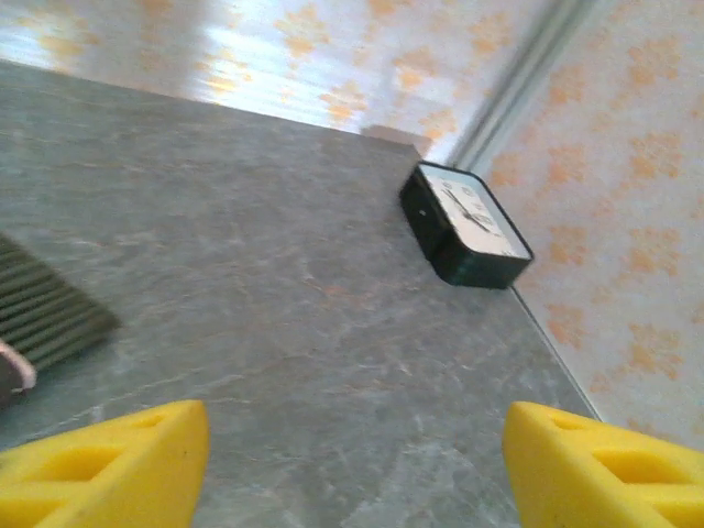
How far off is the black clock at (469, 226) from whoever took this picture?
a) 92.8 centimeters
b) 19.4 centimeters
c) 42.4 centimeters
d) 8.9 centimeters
c)
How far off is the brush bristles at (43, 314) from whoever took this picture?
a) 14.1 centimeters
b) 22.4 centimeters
b)
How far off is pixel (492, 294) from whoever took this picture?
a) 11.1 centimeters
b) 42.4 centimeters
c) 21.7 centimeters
b)
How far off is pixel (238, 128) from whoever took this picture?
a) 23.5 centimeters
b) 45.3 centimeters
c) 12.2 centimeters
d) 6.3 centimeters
b)
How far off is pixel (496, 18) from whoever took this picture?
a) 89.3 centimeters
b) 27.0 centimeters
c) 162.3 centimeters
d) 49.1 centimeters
d)
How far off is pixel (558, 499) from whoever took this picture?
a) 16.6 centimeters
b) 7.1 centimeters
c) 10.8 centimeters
b)
